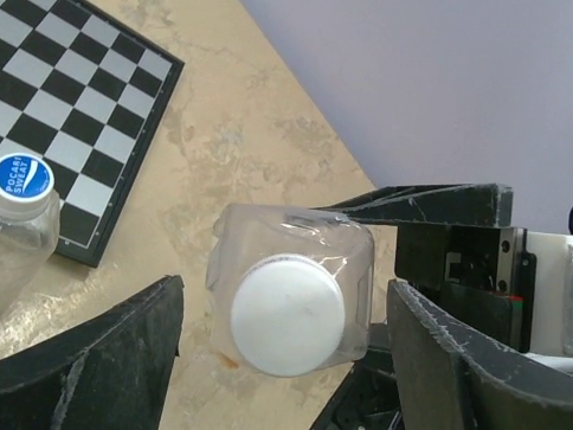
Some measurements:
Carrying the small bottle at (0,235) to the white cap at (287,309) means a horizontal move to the right in the frame.
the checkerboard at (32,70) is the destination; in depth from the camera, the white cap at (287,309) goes farther
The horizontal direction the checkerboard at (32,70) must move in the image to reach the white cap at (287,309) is right.
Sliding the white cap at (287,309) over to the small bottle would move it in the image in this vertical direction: up.
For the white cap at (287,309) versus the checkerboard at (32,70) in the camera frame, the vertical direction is down.
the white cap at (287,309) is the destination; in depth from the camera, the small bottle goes closer
